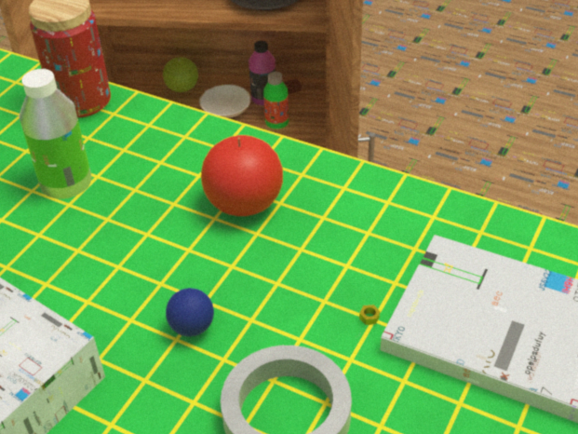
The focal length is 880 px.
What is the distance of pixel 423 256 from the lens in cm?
82.4

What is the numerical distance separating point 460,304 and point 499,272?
0.179ft

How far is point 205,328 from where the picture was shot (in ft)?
2.53

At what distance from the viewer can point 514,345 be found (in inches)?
29.42

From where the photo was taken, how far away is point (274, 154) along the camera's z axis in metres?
0.87

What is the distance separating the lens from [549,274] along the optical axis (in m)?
0.80

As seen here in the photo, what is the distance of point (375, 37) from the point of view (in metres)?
2.71

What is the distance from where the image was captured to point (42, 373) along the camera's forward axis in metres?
0.69

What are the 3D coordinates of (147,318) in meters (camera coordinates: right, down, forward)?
(-0.129, 0.092, 0.804)

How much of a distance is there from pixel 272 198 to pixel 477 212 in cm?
20.7

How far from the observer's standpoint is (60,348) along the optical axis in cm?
71.1

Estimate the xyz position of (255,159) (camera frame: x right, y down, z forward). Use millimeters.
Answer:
(-32, -55, 850)

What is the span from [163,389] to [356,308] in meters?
0.19

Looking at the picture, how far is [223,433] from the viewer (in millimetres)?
715

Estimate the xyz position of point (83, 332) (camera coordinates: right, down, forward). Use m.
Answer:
(-0.169, 0.095, 0.722)
